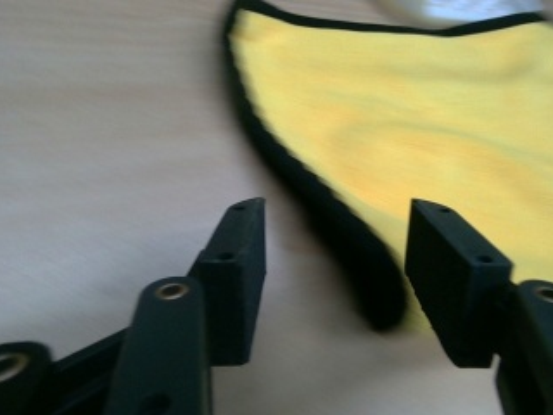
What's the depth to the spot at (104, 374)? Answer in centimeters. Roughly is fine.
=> 6 centimeters.
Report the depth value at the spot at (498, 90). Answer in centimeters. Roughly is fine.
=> 24 centimeters.
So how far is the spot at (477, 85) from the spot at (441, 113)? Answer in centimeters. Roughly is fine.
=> 5 centimeters.
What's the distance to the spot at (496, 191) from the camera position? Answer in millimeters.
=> 192 millimeters.
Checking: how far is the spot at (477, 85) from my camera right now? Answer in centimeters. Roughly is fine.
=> 24 centimeters.
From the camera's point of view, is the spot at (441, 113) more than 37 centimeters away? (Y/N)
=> N.
